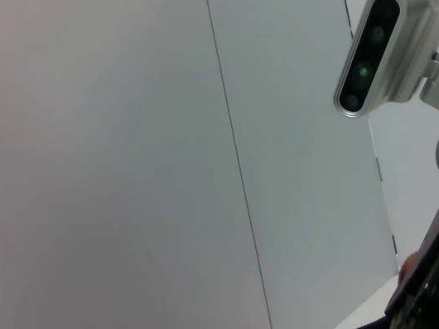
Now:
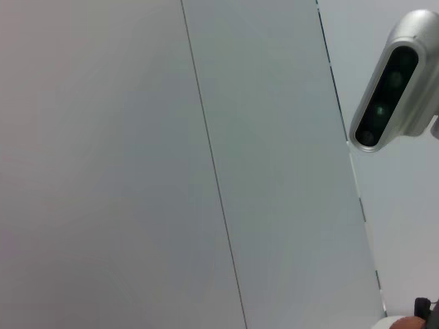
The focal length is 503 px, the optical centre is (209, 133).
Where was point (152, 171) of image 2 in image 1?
[165, 132]
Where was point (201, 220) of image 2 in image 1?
[213, 180]
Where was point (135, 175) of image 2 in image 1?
[148, 135]
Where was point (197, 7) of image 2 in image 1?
out of view
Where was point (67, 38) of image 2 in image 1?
[81, 0]
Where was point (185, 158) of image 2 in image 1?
[198, 120]
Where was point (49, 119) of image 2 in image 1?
[64, 79]
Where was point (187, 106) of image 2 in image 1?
[200, 69]
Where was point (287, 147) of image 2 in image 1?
[300, 111]
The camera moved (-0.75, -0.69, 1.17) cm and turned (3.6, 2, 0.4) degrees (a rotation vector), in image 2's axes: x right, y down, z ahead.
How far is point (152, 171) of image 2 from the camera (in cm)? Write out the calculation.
Match in image 1: (165, 132)
Lens distortion: small
With the camera's turn undone = (165, 132) rotated by (-3.6, -2, -0.4) degrees = (147, 164)
Disparity in y = 164 - 171 = -7 px, too small to triangulate
Depth by eye ≈ 55.8 cm
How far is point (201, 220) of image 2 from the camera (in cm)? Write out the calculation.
Match in image 1: (213, 180)
Lens distortion: small
With the camera's turn undone = (213, 180) rotated by (-3.6, -2, -0.4) degrees = (196, 212)
Disparity in y = 212 - 220 = -8 px, too small to triangulate
Depth by eye ≈ 60.5 cm
